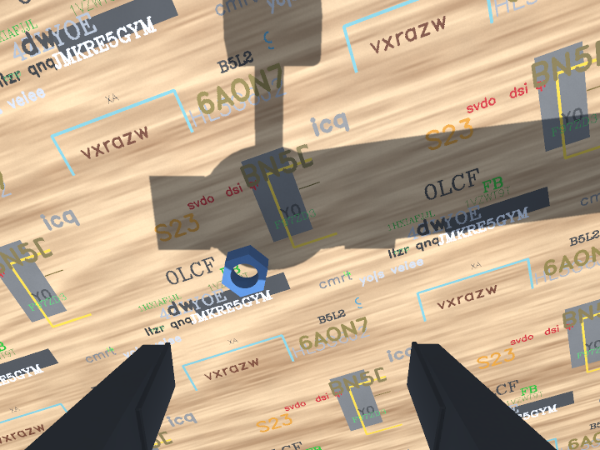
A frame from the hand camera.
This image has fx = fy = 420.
Question: In this picture, how far from the camera is pixel (346,106) in cm?
Answer: 23.1 cm

Question: In this picture, how far from the camera is the nut seen at (242,282) in cm?
Answer: 26.2 cm

Question: In this picture, how far from the camera is pixel (93,230) in cm?
Answer: 25.3 cm

Question: In this picture, how far from the camera is pixel (46,159) in cm?
Answer: 23.6 cm

Question: In this picture, how far from the camera is pixel (378,268) in cm?
Answer: 26.9 cm

Question: In this picture, how far from the camera is pixel (255,116) in cm?
Answer: 23.1 cm

